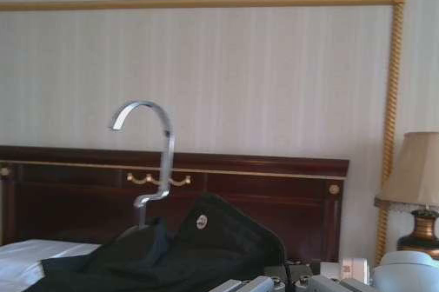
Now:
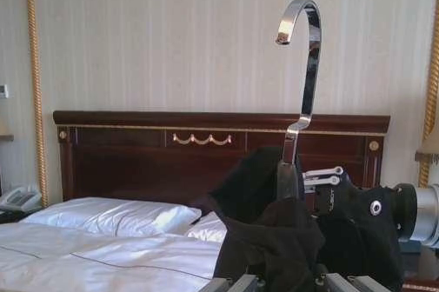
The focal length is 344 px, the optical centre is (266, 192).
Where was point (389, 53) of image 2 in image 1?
[346, 99]
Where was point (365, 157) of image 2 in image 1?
[325, 201]
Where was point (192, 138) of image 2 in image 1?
[149, 178]
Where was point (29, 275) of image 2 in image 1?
out of view
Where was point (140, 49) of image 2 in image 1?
[95, 85]
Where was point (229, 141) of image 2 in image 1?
[187, 182]
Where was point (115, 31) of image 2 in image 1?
[69, 66]
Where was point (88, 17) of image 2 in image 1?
[39, 50]
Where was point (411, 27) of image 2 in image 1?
[367, 76]
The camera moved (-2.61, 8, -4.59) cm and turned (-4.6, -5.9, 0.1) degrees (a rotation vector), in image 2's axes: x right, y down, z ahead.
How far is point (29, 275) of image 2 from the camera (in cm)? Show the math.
In image 1: out of view, so can't triangulate
Depth by eye ≈ 102.3 cm
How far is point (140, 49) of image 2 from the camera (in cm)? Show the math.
In image 1: (95, 85)
Lens distortion: small
Corrected for the turn = (95, 85) rotated by (4.6, 5.9, -0.1) degrees = (133, 60)
Parallax in y = 60 - 49 = 11 px
Pixels from centre = 60 - 192 = -132 px
Depth = (focal length * move down - pixels from centre * move ahead) / parallax = (344 * 8 - (-132) * (-4.59)) / 11 = (2752 - 605.88) / 11 = 2146.12 / 11 = 195.1 cm
